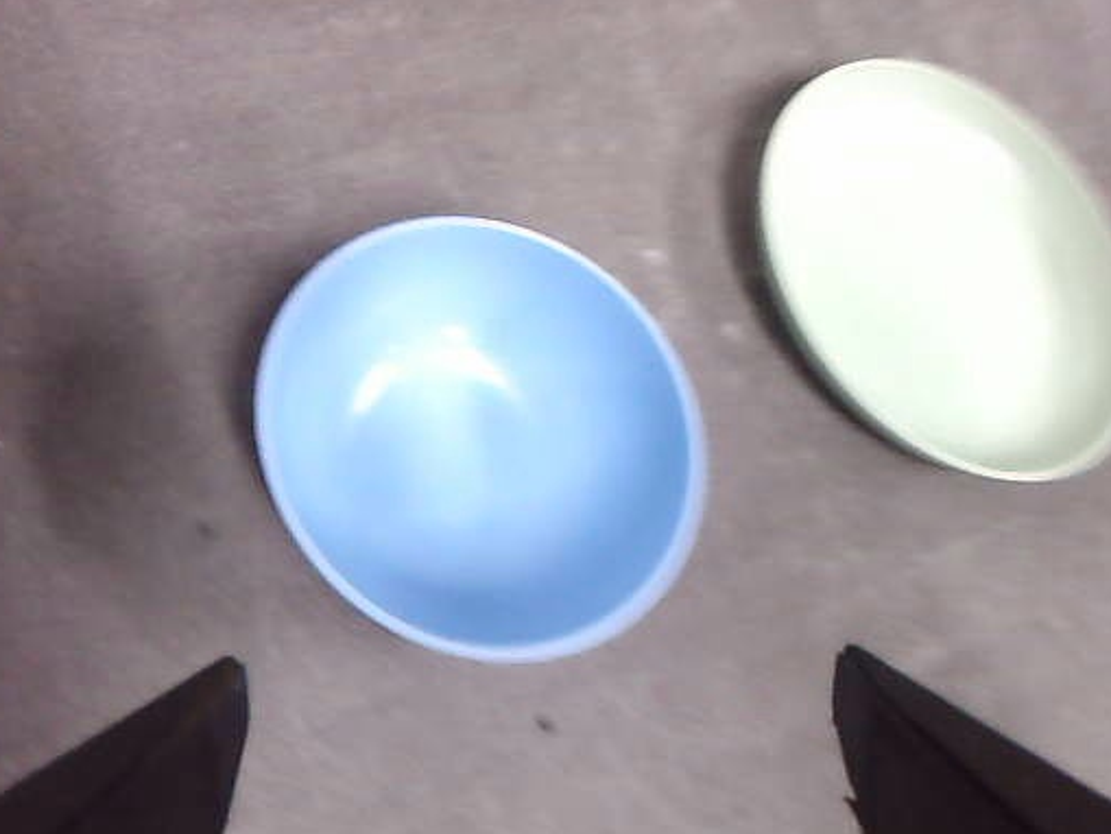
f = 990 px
1. How wide does the blue bowl measure in meters? Digits only.
0.139
2. Along the viewing direction, how far away is the blue bowl in meters? Digits only.
0.340
